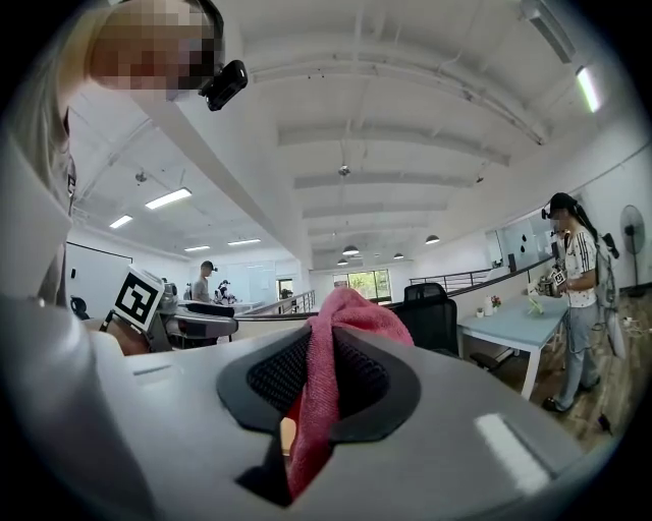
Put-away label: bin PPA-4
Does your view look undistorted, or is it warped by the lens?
Warped, with a fisheye look

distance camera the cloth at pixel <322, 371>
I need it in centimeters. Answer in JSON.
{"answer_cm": 9}

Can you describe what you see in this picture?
A gripper holds a reddish-pink cloth over a pale surface in a bright, white-walled workspace, with people standing at tables in the background.

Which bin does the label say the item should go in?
Bin PPA-4

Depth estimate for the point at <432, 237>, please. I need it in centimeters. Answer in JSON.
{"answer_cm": 471}

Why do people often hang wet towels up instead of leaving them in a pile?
Hanging them lets air reach more of the fabric, so they dry faster and are less likely to smell musty.

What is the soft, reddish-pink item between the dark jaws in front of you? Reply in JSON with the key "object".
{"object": "cloth"}

